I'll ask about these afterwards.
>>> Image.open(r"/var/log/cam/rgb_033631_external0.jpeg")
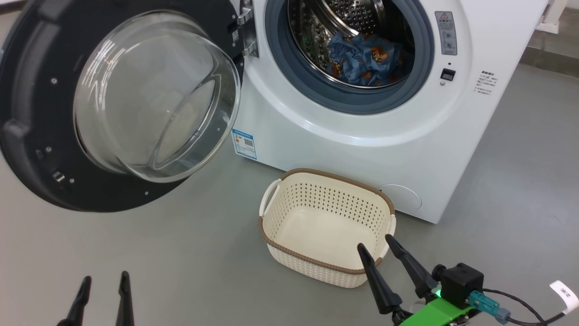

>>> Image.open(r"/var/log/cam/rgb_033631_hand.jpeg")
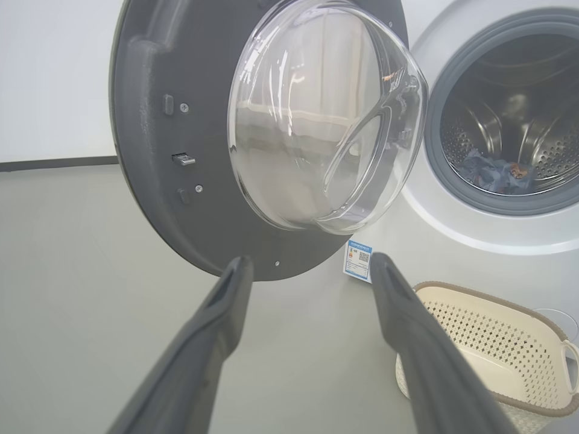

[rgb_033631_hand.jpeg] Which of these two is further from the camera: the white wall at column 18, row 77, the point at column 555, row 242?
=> The white wall at column 18, row 77
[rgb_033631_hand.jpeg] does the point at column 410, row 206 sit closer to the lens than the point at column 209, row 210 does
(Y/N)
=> N
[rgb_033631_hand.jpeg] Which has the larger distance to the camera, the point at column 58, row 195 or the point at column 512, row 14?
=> The point at column 58, row 195
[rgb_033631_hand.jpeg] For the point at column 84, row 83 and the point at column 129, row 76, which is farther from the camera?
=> The point at column 84, row 83
